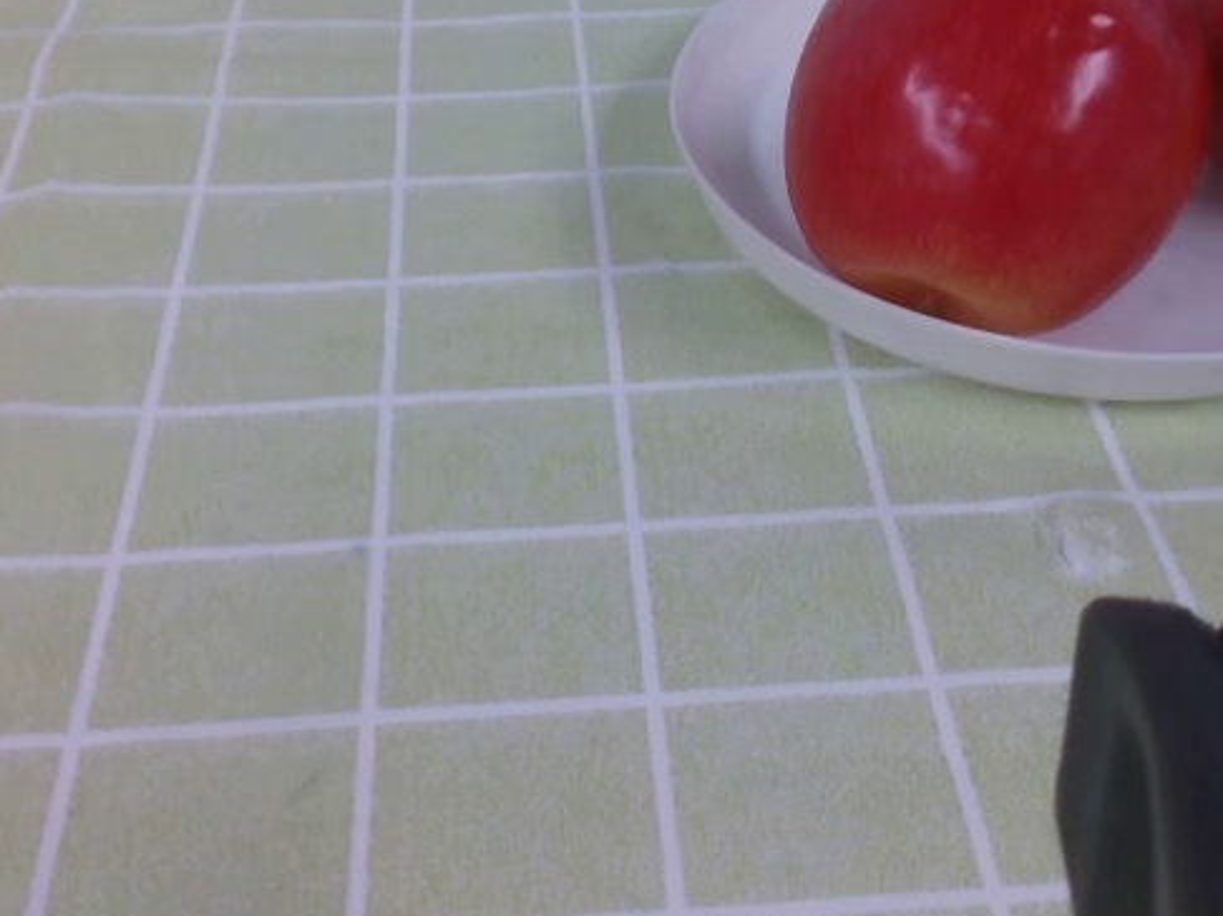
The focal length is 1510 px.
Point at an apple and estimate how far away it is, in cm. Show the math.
Position in the image: (1002, 99)
Opposite edges: (801, 62), (1196, 180)
Size in the image = sqrt((1196 - 801)^2 + (180 - 62)^2) = 412 px
Actual size ≈ 7.9 cm
Depth = focal length * actual size / size in the image = 1510 * 7.9 / 412 = 29.0 cm
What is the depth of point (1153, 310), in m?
0.329
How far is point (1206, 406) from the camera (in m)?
0.310
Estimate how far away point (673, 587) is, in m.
0.278
